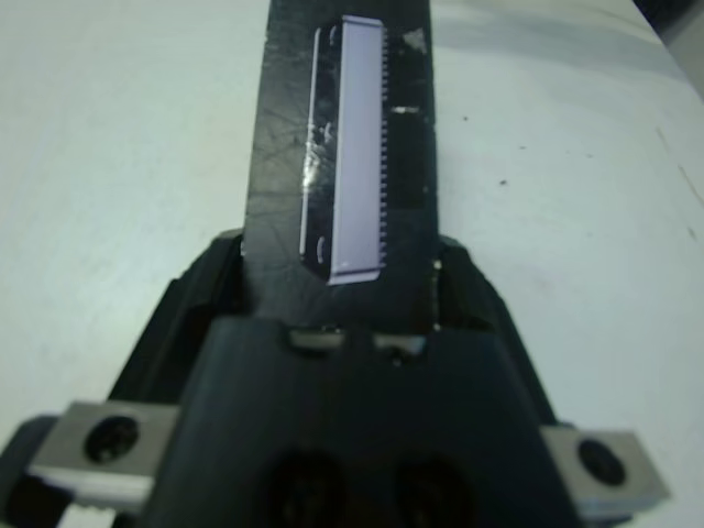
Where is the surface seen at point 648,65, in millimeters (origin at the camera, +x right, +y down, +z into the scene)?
(217, -140, 215)

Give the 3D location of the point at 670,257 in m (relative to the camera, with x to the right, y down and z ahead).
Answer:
(0.144, -0.004, 0.136)

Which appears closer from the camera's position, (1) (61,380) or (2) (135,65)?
(1) (61,380)

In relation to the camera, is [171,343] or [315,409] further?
[171,343]

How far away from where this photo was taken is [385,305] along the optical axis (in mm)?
89

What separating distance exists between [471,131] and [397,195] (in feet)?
0.294

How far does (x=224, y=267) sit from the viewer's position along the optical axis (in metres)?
0.087

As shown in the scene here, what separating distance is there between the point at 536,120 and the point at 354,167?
12.9 centimetres

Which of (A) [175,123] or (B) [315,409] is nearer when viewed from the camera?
(B) [315,409]

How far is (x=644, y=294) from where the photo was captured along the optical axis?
0.125 meters

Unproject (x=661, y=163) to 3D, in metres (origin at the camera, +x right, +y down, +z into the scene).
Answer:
(0.171, -0.054, 0.165)

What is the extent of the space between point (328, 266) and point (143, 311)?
60mm

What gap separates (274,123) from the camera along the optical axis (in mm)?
103

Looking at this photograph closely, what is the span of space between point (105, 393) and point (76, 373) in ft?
0.035

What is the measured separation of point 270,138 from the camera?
4.03 inches

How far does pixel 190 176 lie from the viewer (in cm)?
12.7

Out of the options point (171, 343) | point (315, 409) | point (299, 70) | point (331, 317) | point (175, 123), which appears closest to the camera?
point (315, 409)

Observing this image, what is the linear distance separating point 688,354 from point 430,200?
11.6 centimetres

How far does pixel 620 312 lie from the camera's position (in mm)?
120

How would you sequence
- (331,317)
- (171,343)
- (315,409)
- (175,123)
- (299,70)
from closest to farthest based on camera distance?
(315,409) < (171,343) < (331,317) < (299,70) < (175,123)

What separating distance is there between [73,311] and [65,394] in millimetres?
24

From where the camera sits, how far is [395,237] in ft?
0.308

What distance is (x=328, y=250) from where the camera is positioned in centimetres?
9.3
